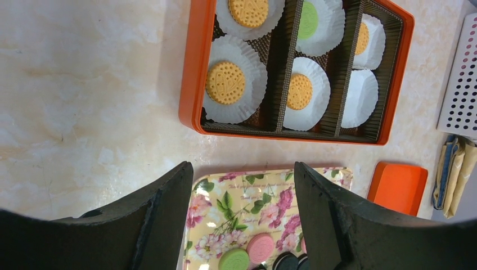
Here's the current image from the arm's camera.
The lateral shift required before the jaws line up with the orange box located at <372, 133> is 21.4cm right.
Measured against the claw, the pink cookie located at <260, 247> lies right.
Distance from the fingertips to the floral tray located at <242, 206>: 20.1cm.
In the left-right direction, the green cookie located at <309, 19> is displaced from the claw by 8.8cm right.
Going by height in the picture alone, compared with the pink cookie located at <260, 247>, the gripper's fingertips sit higher.
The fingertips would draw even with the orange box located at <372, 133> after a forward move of 17.9cm.
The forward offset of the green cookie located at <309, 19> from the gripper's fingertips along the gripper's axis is 24.2cm.
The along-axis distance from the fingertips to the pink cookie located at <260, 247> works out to 2.2cm.
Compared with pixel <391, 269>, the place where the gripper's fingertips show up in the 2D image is higher.
